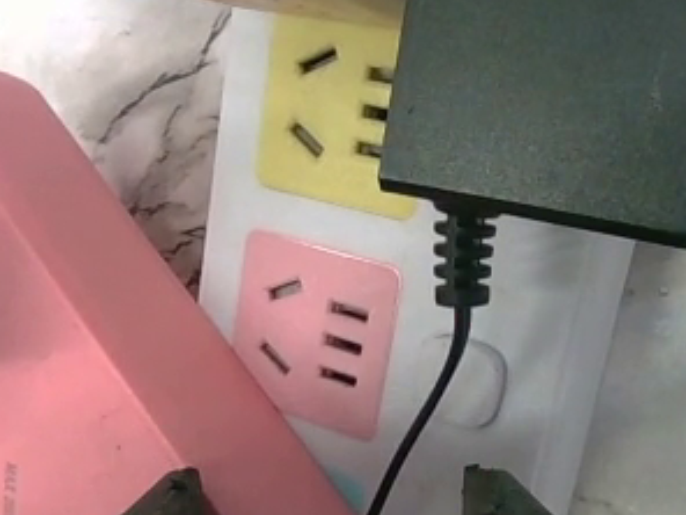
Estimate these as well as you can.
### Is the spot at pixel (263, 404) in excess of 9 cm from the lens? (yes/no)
yes

